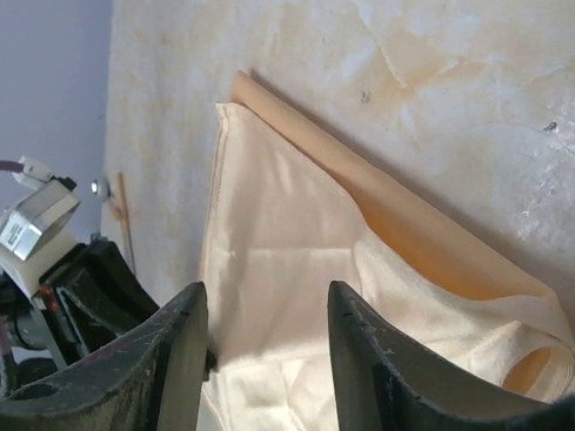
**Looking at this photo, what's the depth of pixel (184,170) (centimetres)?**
Pixel (184,170) appears at a camera distance of 43.2 cm.

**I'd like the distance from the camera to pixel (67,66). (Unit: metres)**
The depth of pixel (67,66) is 0.709 m.

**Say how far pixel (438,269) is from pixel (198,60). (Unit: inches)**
A straight line from pixel (438,269) to pixel (198,60) would be 11.2 in long.

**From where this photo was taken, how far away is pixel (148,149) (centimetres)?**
Seen from the camera, pixel (148,149) lies at a depth of 52.9 cm.

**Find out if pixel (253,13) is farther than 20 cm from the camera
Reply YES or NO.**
YES

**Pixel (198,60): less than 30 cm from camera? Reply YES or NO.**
NO

